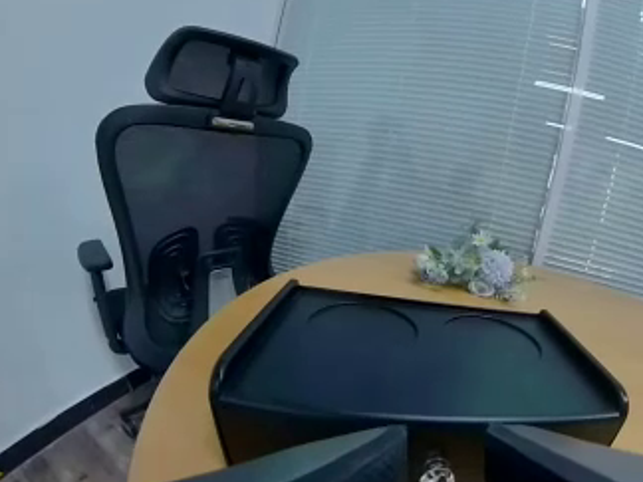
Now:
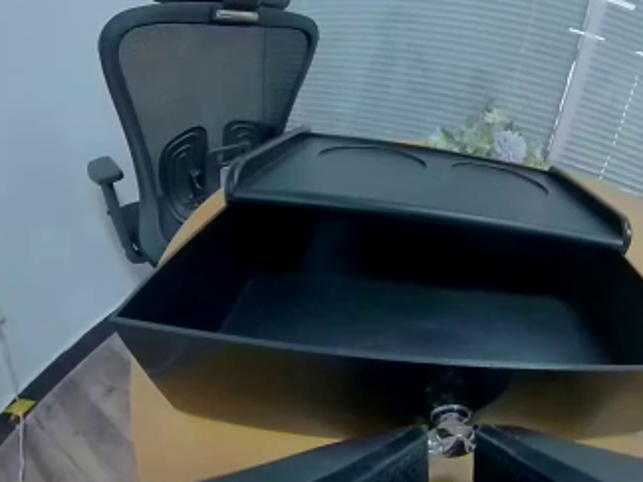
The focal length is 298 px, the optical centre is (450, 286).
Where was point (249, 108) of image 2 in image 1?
[241, 211]
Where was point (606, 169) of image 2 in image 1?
[592, 253]
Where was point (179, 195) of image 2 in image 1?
[167, 292]
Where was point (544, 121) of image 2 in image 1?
[529, 210]
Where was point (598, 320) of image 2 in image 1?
out of view
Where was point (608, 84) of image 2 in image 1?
[586, 172]
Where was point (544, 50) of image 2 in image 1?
[524, 146]
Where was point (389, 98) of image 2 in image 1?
[379, 197]
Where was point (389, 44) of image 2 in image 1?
[378, 146]
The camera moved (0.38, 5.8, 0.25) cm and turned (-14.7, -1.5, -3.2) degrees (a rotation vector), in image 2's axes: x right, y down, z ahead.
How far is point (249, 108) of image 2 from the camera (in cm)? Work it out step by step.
Same point in image 1: (241, 211)
Lens distortion: too large to triangulate
Estimated depth ≈ 57.3 cm
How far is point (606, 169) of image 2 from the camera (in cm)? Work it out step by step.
Same point in image 1: (592, 253)
Lens distortion: too large to triangulate
Estimated depth ≈ 77.6 cm
